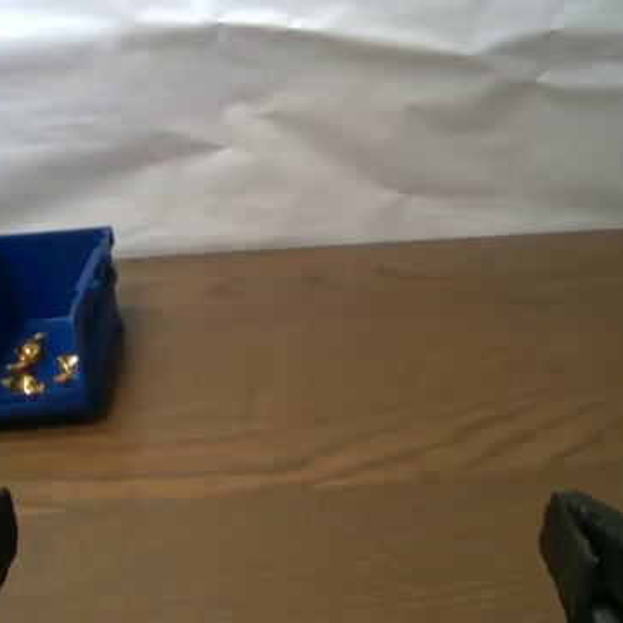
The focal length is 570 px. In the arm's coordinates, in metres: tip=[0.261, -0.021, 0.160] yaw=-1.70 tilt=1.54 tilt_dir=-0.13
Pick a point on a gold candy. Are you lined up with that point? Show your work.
Gold candy: at (32, 346)
Going straight down, the gripper lands: below the image
Offset right in the image ≈ -0.204 m
Offset up in the image ≈ 0.286 m
Image right, in the arm's axes = (cos(yaw), sin(yaw)) = (cos(-1.70), sin(-1.70)) = (-0.129, -0.992)
Image up, in the arm's axes = (-sin(yaw), cos(yaw)) = (0.992, -0.129)
Move = offset right × image right + offset up × image up = -0.204 × (-0.129, -0.992) + 0.286 × (0.992, -0.129) = (0.310, 0.165) m
Goal = tip + move = (0.261, -0.021) + (0.310, 0.165) = (0.571, 0.144) m
Distance to move = √(0.310² + 0.165²) = 0.351 m
Lined up (within 0.02 m)? 0.351 ≥ 0.02, so no
